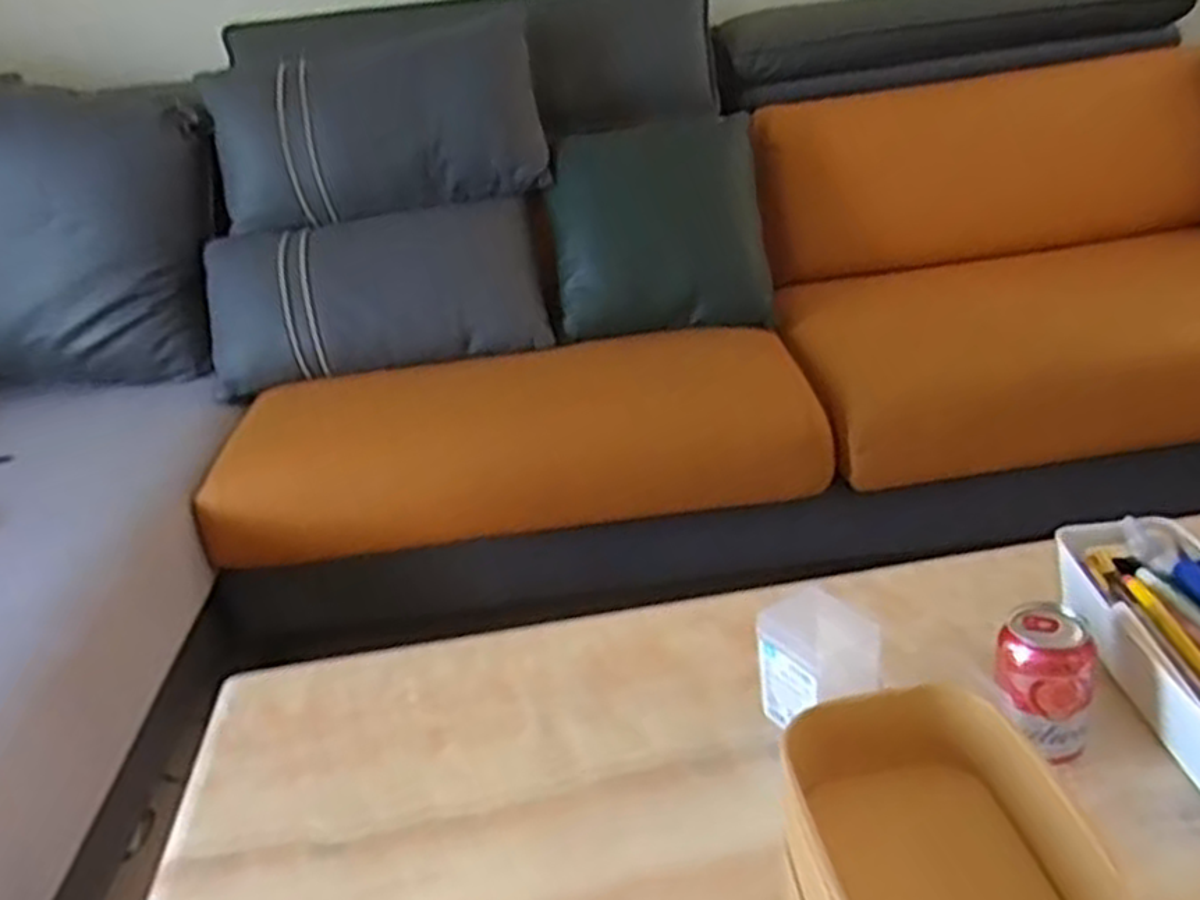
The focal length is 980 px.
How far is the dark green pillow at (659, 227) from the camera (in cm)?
169.1
